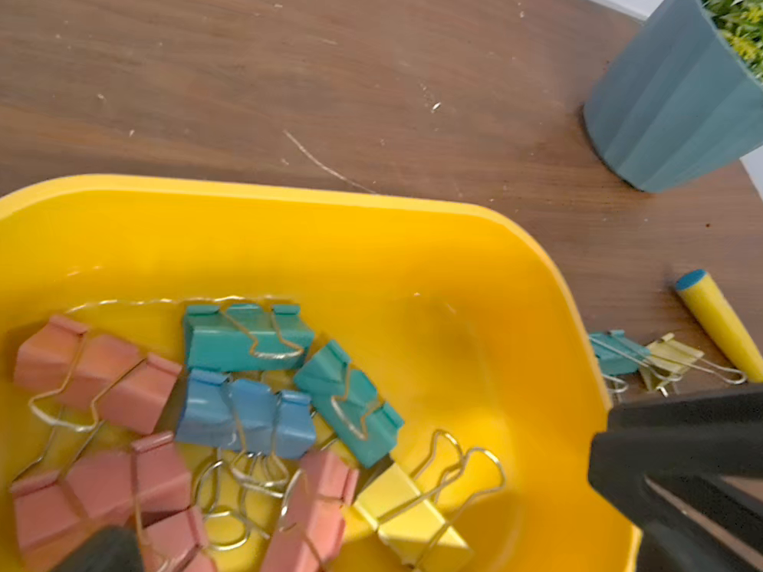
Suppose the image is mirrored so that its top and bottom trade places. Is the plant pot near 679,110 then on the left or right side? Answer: Right
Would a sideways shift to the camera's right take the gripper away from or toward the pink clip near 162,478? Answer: Away from
